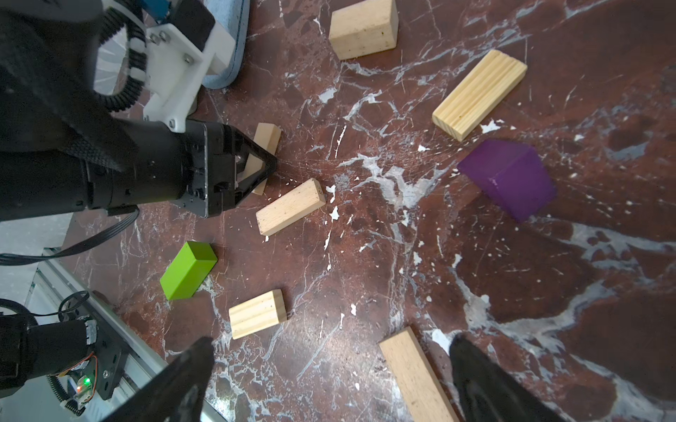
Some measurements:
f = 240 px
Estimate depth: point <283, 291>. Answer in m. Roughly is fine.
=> 0.24 m
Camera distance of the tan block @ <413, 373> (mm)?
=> 168 mm
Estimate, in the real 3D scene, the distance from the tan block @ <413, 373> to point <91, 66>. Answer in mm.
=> 239 mm
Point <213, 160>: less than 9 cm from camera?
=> no
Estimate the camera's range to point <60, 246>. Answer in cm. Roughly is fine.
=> 55 cm
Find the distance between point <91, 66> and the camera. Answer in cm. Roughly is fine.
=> 10 cm
